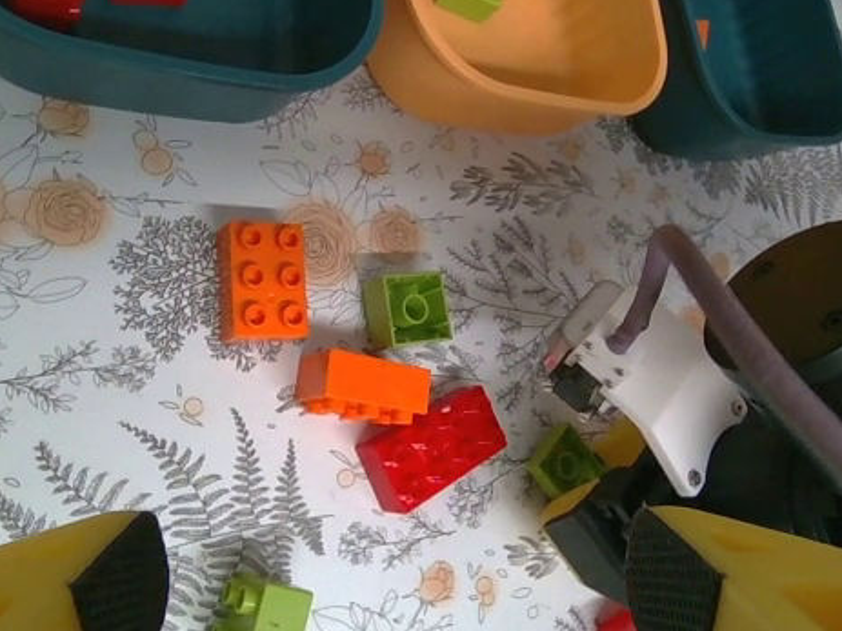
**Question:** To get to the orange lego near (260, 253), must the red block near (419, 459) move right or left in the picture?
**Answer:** left

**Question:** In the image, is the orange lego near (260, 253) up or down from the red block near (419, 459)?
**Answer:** up

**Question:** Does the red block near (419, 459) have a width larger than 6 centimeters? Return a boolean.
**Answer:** false

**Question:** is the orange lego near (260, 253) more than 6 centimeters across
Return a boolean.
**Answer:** false

